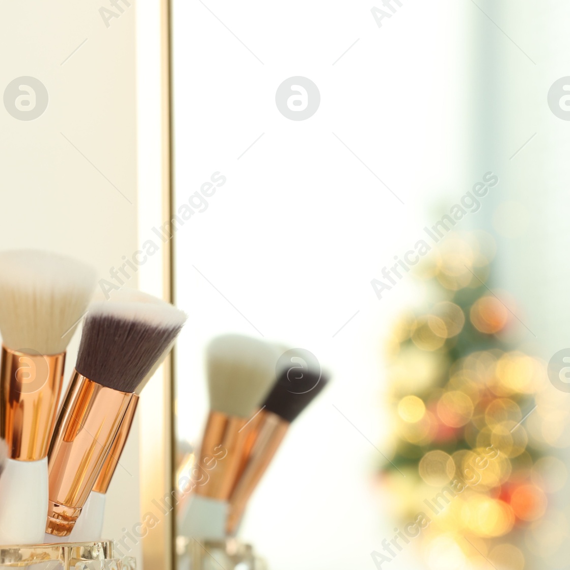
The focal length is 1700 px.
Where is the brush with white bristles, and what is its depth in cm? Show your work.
Pixel: (31, 375)
Edge pixels: (17, 544), (41, 253)
Apparent size = √((41 − 17)² + (544 − 253)²) = 292 px
True size ≈ 8.7 cm
Distance from the camera = focal length × true size ÷ apparent size = 1700 × 8.7 ÷ 292 = 50.7 cm
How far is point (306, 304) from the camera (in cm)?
60.7
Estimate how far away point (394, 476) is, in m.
0.60
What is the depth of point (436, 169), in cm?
59.7
